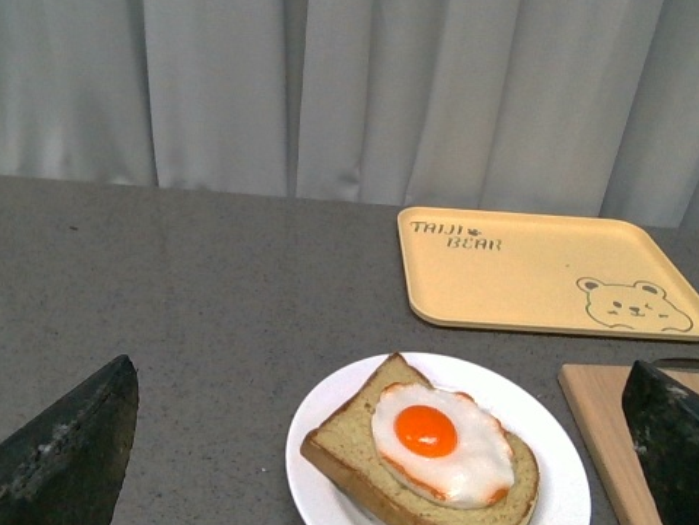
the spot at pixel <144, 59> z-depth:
0.692m
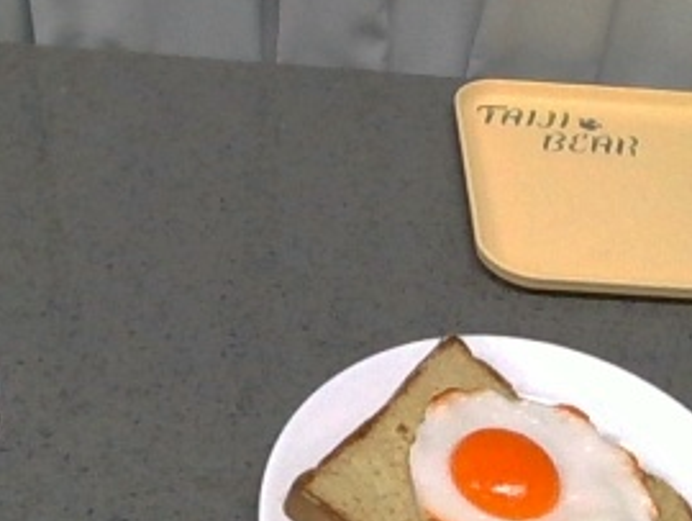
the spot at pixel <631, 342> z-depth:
0.532m
